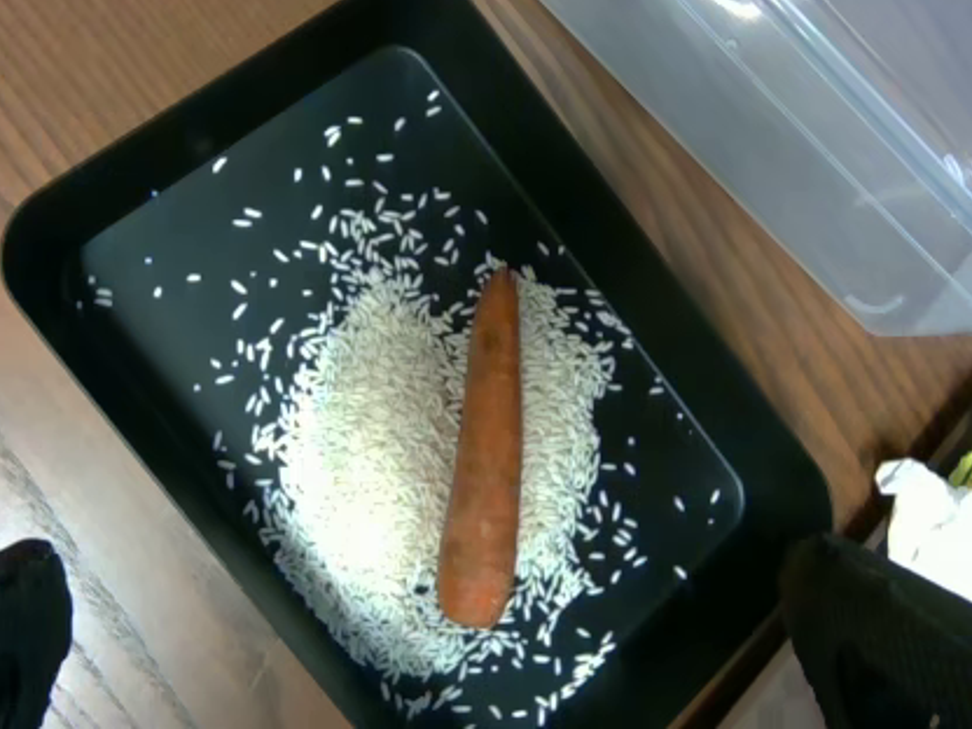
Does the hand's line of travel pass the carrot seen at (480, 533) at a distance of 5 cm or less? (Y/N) N.
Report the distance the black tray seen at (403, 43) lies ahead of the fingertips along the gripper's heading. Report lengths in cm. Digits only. 24.9
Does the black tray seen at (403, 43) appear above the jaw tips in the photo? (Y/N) Y.
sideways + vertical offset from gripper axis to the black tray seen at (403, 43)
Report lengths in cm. left by 0.7, then up by 3.4
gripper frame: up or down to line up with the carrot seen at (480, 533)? down
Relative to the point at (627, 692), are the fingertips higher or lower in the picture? Higher.
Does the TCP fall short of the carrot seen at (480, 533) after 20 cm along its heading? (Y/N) N.
